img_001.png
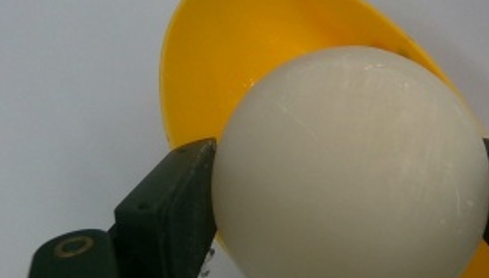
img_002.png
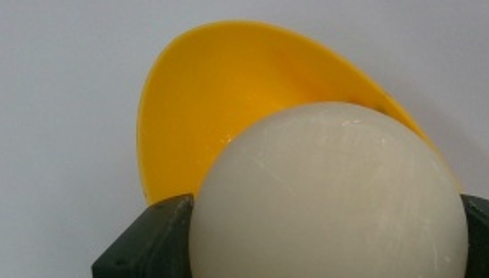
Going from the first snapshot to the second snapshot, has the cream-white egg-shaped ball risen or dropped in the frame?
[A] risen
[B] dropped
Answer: B
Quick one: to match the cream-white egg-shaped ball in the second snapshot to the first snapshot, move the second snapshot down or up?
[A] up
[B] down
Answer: A
